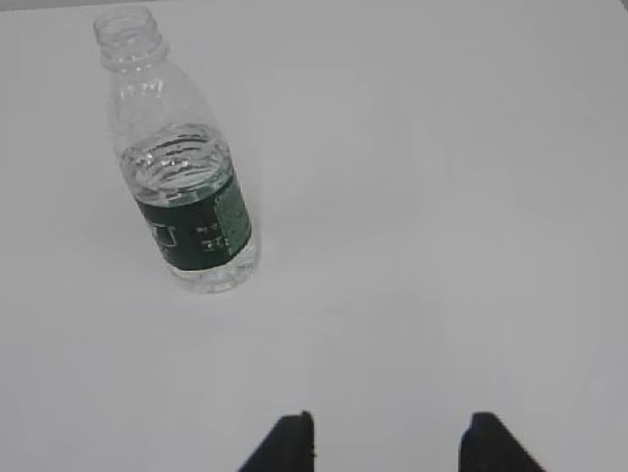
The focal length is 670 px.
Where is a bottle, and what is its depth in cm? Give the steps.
Location: (182, 163)
Edge pixels: (123, 172), (216, 127)
Size in pixels = √((216 − 123)² + (172 − 127)²) = 103 px
Real size ≈ 5.6 cm
Distance from the camera = focal length × real size ÷ size in pixels = 670 × 5.6 ÷ 103 = 36.4 cm
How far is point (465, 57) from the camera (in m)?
0.59
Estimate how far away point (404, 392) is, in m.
0.38
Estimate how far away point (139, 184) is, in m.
0.37
